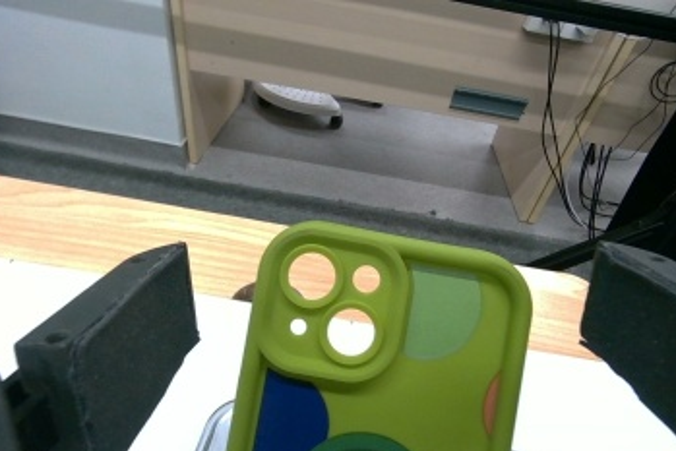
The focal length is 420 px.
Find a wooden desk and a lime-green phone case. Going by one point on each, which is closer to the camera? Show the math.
Wooden desk: at (349, 49), depth ≈ 116.2 cm
Lime-green phone case: at (446, 386), depth ≈ 11.9 cm
Compare the depths: 11.9 < 116.2
Closer: lime-green phone case
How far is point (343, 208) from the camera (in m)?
1.40
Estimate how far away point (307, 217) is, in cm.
133.6
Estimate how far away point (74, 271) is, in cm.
24.4
